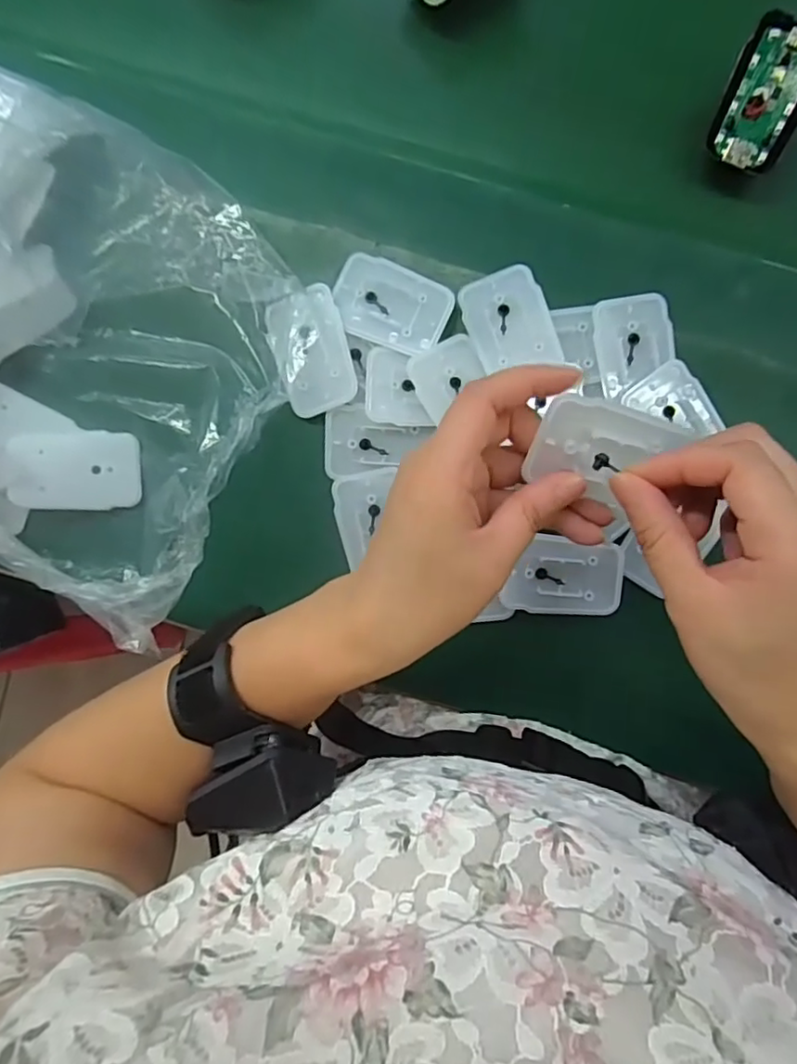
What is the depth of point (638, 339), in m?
0.333
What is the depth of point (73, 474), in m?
0.351
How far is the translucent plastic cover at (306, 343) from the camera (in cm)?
34.3
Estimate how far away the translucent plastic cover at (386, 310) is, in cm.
34.0
